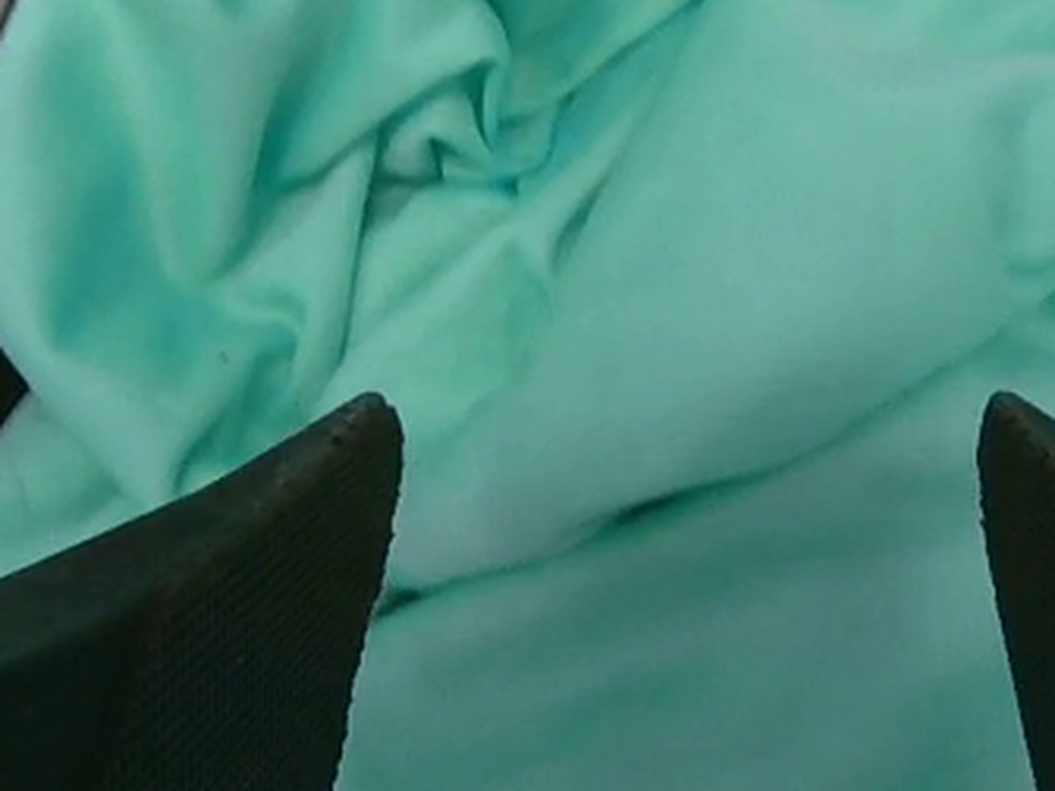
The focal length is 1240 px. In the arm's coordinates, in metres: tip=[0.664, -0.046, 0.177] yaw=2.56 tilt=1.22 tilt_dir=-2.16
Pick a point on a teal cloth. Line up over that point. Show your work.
Teal cloth: at (808, 102)
Where the gripper would land: (680, 459)
Gap right in the picture ≈ 0.019 m
Gap up in the picture ≈ 0.056 m
Picture right, in the arm's axes = (cos(yaw), sin(yaw)) = (cos(2.56), sin(2.56)) = (-0.836, 0.549)
Picture up, in the arm's axes = (-sin(yaw), cos(yaw)) = (-0.549, -0.836)
Move = gap right × picture right + gap up × picture up = 0.019 × (-0.836, 0.549) + 0.056 × (-0.549, -0.836) = (-0.047, -0.036) m
Goal = tip + move = (0.664, -0.046) + (-0.047, -0.036) = (0.617, -0.082) m
Distance to move = √((-0.047)² + (-0.036)²) = 0.059 m
Lined up already (within 0.02 m)? 0.059 ≥ 0.02, so no
